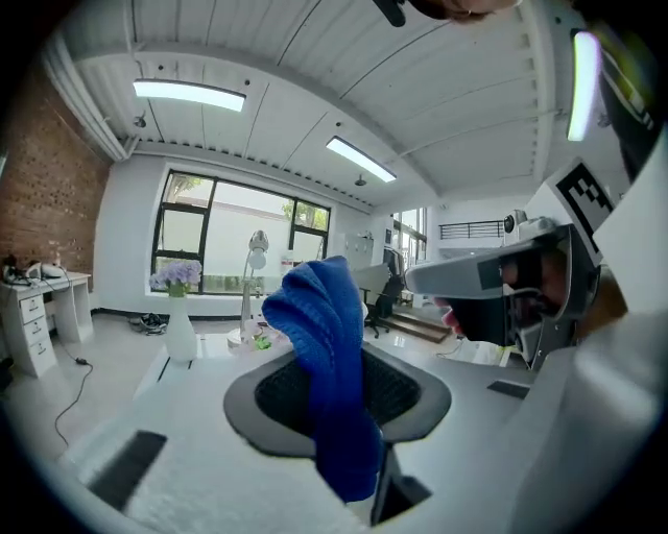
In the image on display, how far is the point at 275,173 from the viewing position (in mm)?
2478

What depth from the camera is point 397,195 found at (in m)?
3.136

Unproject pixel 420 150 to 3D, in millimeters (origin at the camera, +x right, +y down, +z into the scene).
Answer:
(1168, -1551, 1706)

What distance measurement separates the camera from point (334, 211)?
3.409 meters

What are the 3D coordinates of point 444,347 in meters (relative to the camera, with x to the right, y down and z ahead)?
(1.604, 1.208, 1.870)

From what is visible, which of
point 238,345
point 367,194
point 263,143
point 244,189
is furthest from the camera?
point 367,194

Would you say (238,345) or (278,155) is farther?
(278,155)

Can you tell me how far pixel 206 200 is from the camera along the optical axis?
2150mm

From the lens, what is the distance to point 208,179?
2112 millimetres

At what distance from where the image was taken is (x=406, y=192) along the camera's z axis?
293.4 centimetres

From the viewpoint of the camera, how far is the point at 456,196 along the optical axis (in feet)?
7.682

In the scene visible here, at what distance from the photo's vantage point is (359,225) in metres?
3.826

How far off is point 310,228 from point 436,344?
3172 millimetres

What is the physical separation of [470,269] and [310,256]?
11.106ft

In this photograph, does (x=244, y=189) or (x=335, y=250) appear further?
(x=335, y=250)

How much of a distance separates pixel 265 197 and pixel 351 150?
6.423 feet

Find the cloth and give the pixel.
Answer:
(329, 356)

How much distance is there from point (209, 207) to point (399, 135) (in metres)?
3.024
